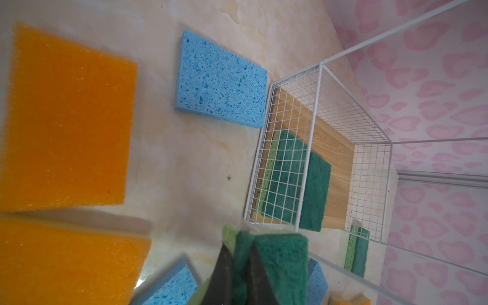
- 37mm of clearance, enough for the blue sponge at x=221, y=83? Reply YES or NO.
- NO.
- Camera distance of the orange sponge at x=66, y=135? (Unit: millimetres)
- Estimated at 123mm.
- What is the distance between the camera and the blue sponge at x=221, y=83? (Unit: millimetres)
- It's 200mm away.
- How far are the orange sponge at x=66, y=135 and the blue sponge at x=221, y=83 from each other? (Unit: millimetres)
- I'd say 144mm.
